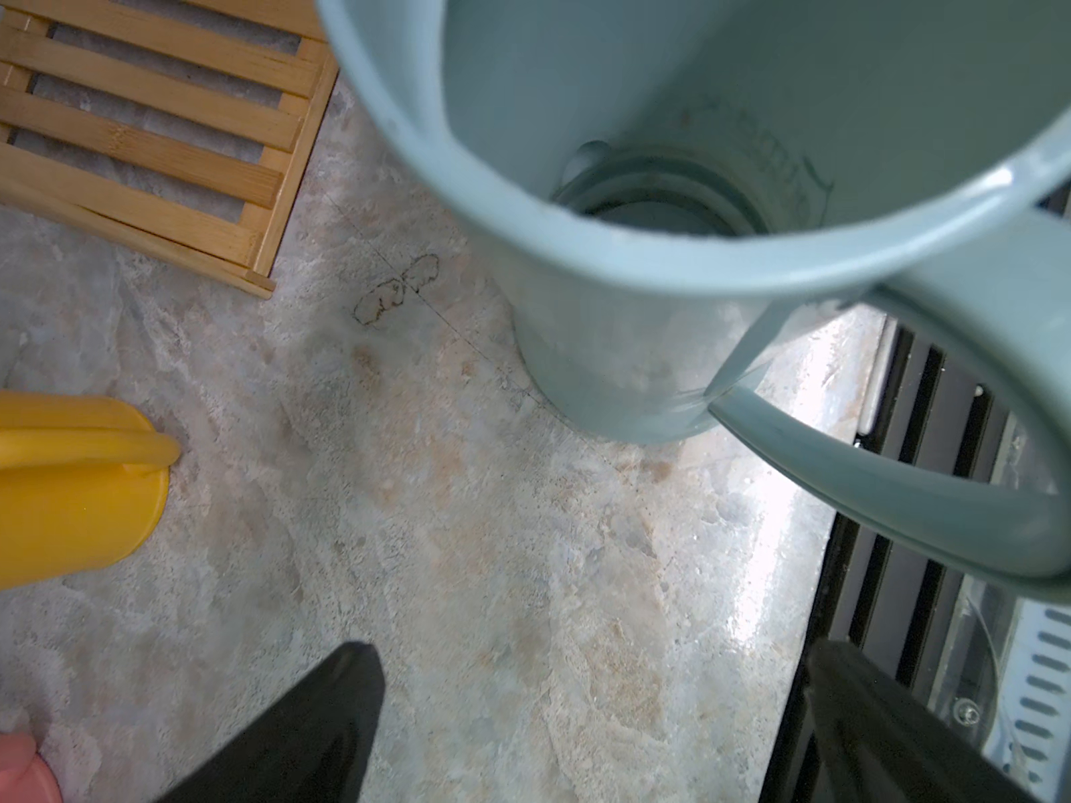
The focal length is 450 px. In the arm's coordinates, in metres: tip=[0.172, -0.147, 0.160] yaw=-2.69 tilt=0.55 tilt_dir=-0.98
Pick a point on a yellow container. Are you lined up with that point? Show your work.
Yellow container: pixel (63, 461)
Going straight down, the gripper lands at: (616, 528)
Gap right in the picture ≈ -0.229 m
Gap up in the picture ≈ 0.037 m
Picture right, in the arm's axes = (cos(yaw), sin(yaw)) = (cos(-2.69), sin(-2.69)) = (-0.900, -0.436)
Picture up, in the arm's axes = (-sin(yaw), cos(yaw)) = (0.436, -0.900)
Move = gap right × picture right + gap up × picture up = -0.229 × (-0.900, -0.436) + 0.037 × (0.436, -0.900) = (0.222, 0.067) m
Goal = tip + move = (0.172, -0.147) + (0.222, 0.067) = (0.394, -0.080) m
Length of the move = √(0.222² + 0.067²) = 0.232 m
Lined up (within 0.02 m)? 0.232 ≥ 0.02, so no
